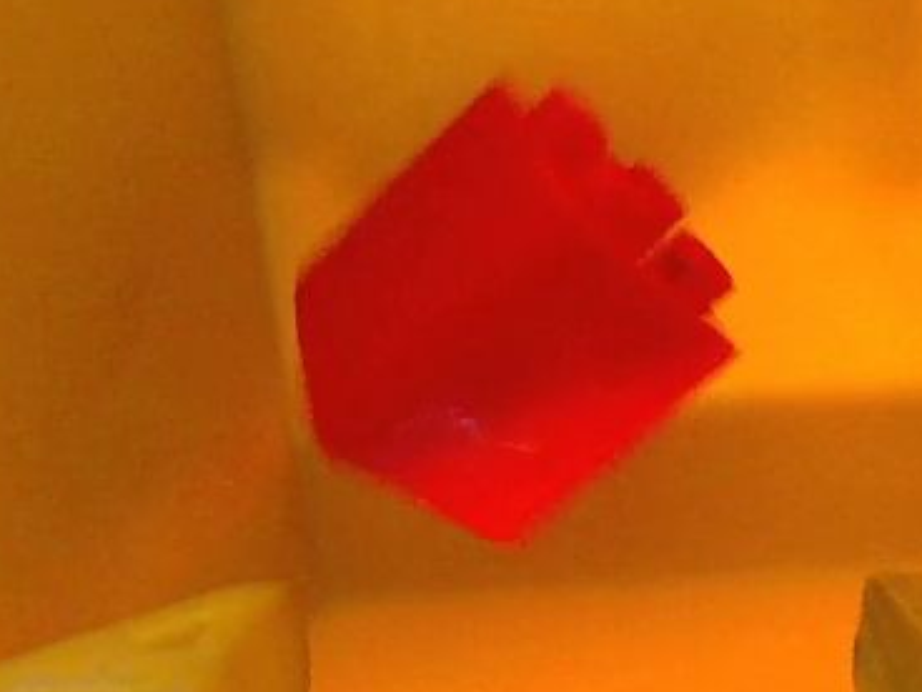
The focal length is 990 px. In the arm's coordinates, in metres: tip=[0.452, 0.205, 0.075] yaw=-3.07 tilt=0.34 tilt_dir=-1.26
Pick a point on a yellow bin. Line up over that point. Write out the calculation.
Yellow bin: at (1, 159)
Spot straight below the gripper: (607, 447)
Offset right in the image ~ -0.057 m
Offset up in the image ~ 0.045 m
Image right, in the arm's axes = (cos(yaw), sin(yaw)) = (cos(-3.07), sin(-3.07)) = (-0.997, -0.072)
Image up, in the arm's axes = (-sin(yaw), cos(yaw)) = (0.072, -0.997)
Move = offset right * image right + offset up * image up = -0.057 * (-0.997, -0.072) + 0.045 * (0.072, -0.997) = (0.060, -0.041) m
Target = tip + move = (0.452, 0.205) + (0.060, -0.041) = (0.512, 0.164) m
Distance to move = sqrt(0.060**2 + (-0.041)**2) = 0.073 m
Lined up before the move (within 0.02 m)? 0.073 >= 0.02, so no
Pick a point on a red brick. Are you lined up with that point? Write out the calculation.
Red brick: at (512, 314)
Spot straight below the gripper: (607, 447)
Offset right in the image ~ -0.009 m
Offset up in the image ~ 0.026 m
Image right, in the arm's axes = (cos(yaw), sin(yaw)) = (cos(-3.07), sin(-3.07)) = (-0.997, -0.072)
Image up, in the arm's axes = (-sin(yaw), cos(yaw)) = (0.072, -0.997)
Move = offset right * image right + offset up * image up = -0.009 * (-0.997, -0.072) + 0.026 * (0.072, -0.997) = (0.011, -0.025) m
Target = tip + move = (0.452, 0.205) + (0.011, -0.025) = (0.463, 0.180) m
Distance to move = sqrt(0.011**2 + (-0.025)**2) = 0.027 m
Lined up (within 0.02 m)? 0.027 >= 0.02, so no
